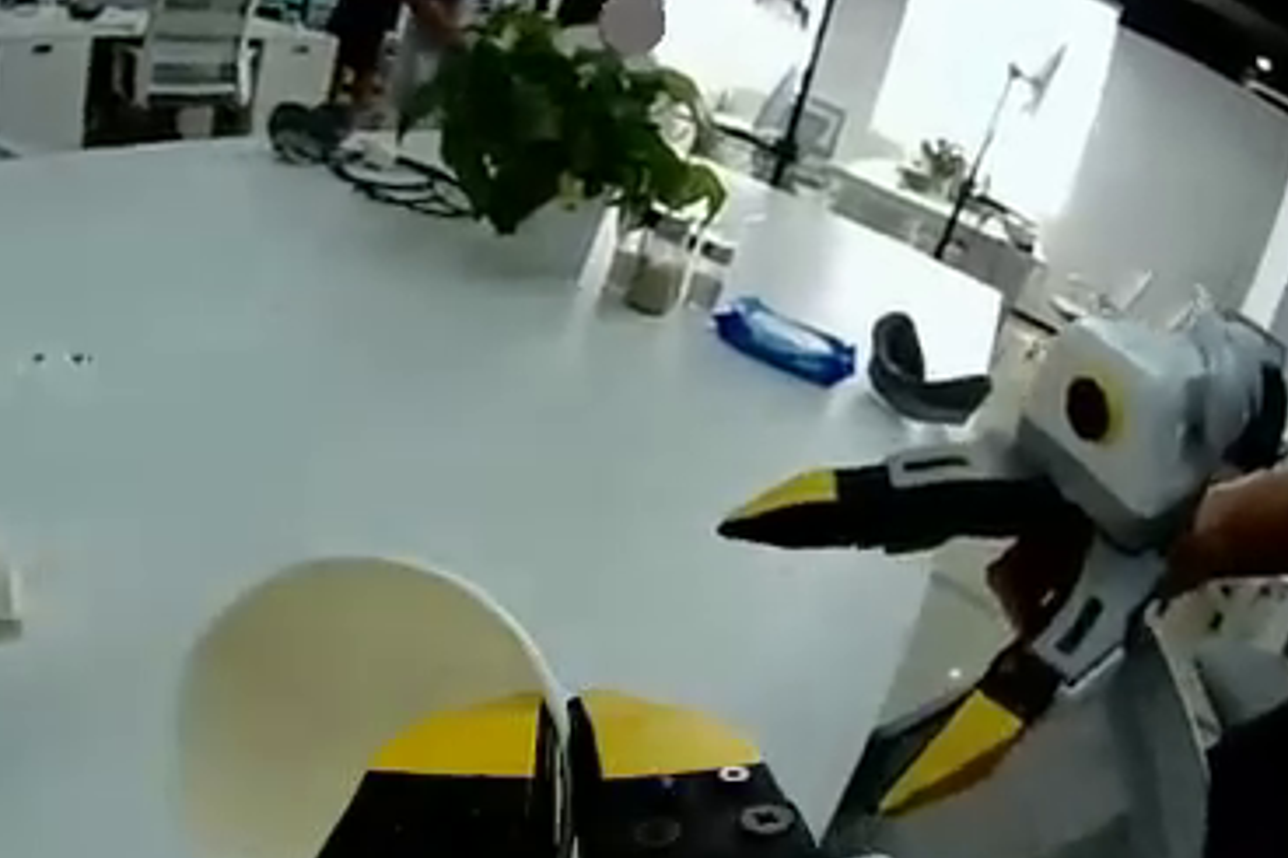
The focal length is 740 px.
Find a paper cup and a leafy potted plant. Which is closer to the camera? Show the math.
Paper cup: pixel (337, 653), depth ≈ 11.2 cm
Leafy potted plant: pixel (561, 134), depth ≈ 76.9 cm
Compare the depths: 11.2 < 76.9
Closer: paper cup
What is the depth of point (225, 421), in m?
0.489
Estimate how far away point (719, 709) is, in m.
0.372
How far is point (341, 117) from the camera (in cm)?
113.1
